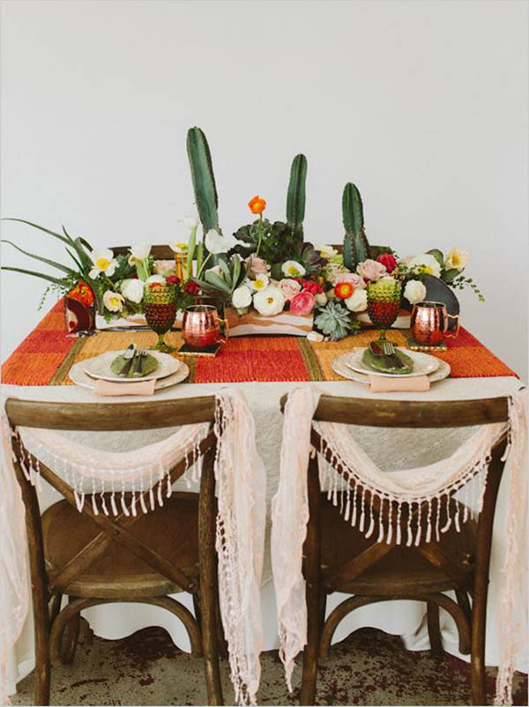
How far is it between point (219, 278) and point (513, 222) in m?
2.10

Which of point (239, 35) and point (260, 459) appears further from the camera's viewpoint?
point (239, 35)

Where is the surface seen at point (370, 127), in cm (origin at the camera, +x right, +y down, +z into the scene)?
(49, -104, 351)

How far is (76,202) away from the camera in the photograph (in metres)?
3.54

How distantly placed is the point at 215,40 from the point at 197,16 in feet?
0.42

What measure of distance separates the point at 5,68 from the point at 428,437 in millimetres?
2726

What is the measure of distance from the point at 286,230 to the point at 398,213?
1.54 metres

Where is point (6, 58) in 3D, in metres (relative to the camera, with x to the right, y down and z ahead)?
(-1.15, -1.31, 3.38)

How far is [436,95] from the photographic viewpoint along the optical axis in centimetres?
348

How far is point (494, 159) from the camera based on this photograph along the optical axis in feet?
11.7

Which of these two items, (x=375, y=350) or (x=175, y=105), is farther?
(x=175, y=105)

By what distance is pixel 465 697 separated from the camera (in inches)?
72.7

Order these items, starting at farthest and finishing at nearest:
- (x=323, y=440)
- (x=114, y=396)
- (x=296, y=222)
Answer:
(x=296, y=222)
(x=114, y=396)
(x=323, y=440)

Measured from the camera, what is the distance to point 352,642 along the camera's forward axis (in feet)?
6.68

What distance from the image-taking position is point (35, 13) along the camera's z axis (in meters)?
3.34

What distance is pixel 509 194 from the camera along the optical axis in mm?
3596

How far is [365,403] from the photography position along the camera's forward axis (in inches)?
48.3

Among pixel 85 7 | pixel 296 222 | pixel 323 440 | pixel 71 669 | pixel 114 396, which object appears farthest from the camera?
pixel 85 7

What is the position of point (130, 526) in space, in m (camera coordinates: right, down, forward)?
(-0.27, 0.35, 1.53)

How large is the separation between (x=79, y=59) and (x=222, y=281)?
6.25ft

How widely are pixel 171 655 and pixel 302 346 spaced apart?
0.87 m

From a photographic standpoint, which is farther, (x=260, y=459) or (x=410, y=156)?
(x=410, y=156)

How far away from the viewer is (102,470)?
1391 millimetres
